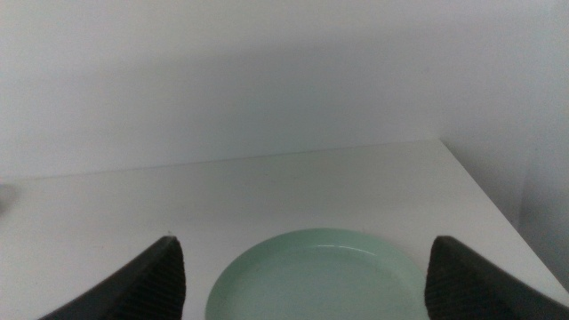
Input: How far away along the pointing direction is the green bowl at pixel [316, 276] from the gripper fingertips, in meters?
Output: Approx. 0.219 m
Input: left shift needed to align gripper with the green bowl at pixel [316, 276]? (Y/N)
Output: N
